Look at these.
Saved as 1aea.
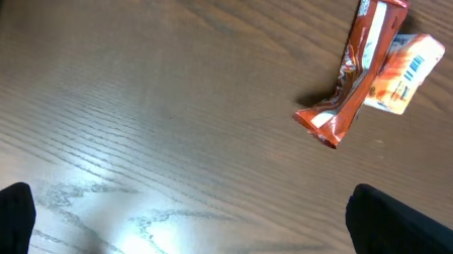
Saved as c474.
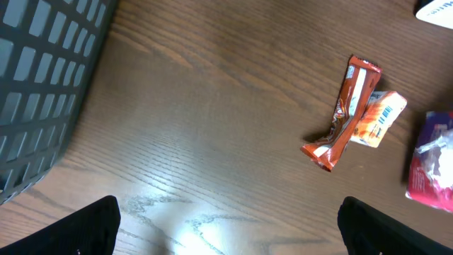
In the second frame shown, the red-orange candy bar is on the right.
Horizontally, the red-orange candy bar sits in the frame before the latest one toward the right.
